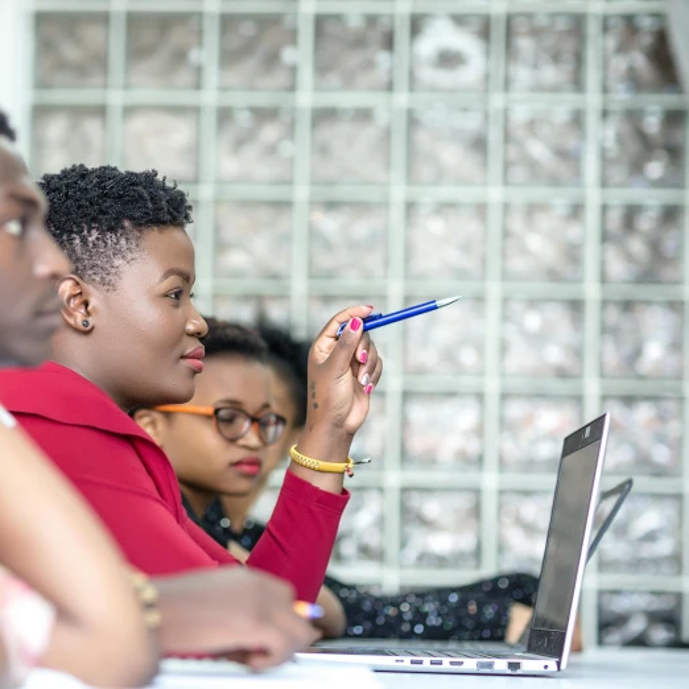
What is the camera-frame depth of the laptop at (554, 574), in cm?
299.7
